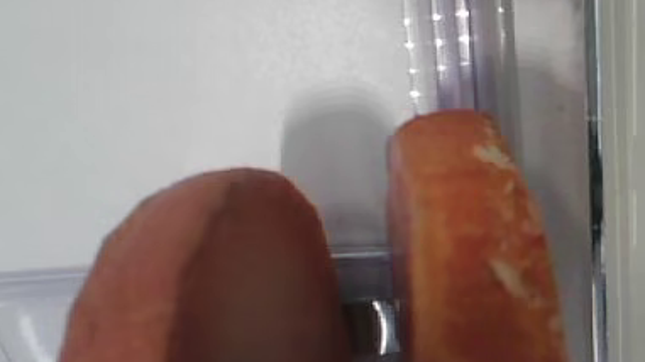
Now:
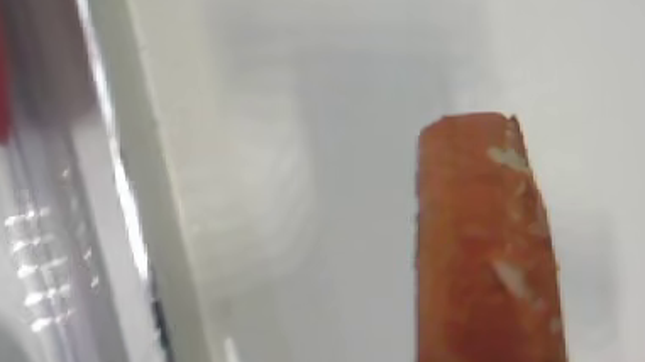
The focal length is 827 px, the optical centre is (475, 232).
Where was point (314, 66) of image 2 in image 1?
out of view
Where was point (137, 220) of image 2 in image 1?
[567, 1]
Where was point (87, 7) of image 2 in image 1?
out of view
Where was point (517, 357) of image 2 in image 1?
moved
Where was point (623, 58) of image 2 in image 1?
out of view
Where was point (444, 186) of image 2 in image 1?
moved
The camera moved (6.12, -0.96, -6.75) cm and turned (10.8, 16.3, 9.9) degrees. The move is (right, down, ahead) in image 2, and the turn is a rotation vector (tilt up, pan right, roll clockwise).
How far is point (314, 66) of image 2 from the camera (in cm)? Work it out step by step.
Same point in image 1: out of view, so can't triangulate
Depth ~ 24.6 cm
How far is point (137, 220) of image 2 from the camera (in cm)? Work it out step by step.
Same point in image 1: (567, 1)
Lens distortion: small
Without the rotation = (567, 1) rotated by (-10.8, -16.3, -9.9) degrees = (304, 169)
Parallax in x = 304 - 137 = 167 px
Pixels from centre = 304 - 475 = -171 px
Depth = (focal length * move right - pixels from centre * move ahead) / parallax = (827 * 6.12 - (-171) * (-6.75)) / 167 = (5061.24 - 1154.25) / 167 = 3906.99 / 167 = 23.4 cm
